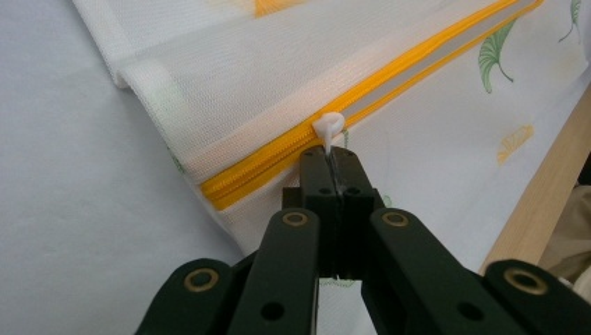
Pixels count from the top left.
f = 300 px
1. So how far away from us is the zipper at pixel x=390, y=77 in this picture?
roughly 15.7 centimetres
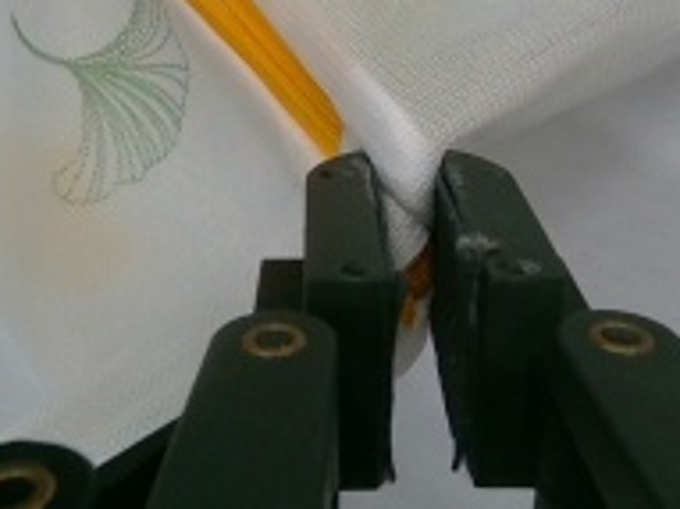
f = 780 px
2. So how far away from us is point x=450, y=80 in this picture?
roughly 11.4 centimetres
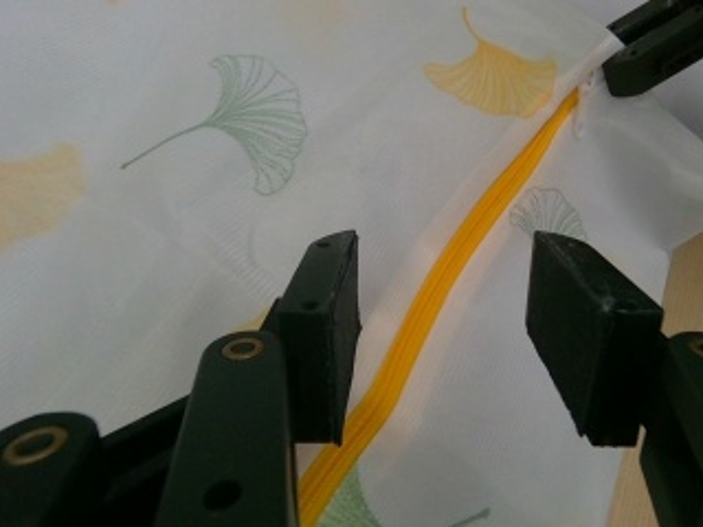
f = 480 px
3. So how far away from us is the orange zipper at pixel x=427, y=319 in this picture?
roughly 16.3 centimetres
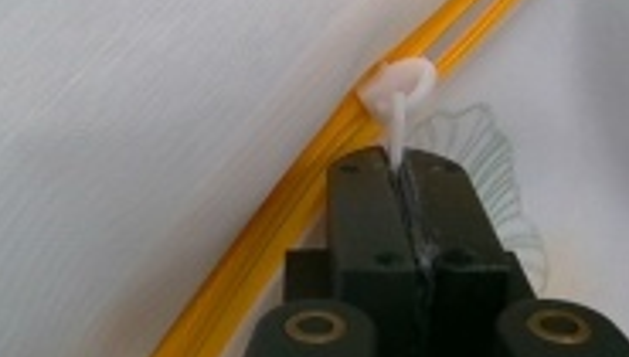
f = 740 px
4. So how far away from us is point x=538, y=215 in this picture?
roughly 16.3 centimetres
